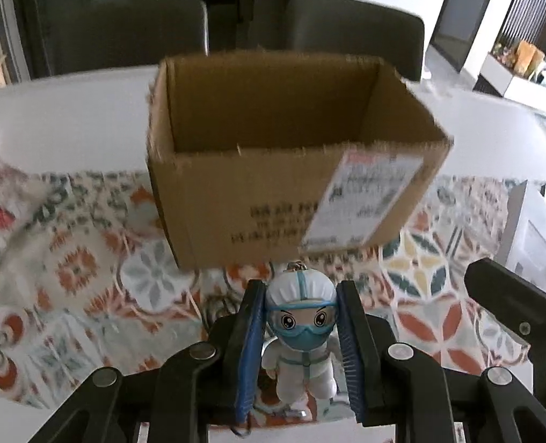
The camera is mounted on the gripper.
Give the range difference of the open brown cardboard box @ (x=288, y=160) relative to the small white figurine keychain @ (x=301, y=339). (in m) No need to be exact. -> 0.11
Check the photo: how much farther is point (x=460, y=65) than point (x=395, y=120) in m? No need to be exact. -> 2.27
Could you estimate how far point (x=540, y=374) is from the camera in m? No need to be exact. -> 0.06
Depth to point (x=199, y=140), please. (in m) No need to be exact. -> 0.37
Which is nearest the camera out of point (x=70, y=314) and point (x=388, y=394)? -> point (x=388, y=394)
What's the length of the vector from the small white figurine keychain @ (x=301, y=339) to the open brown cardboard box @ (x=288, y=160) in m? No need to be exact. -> 0.14
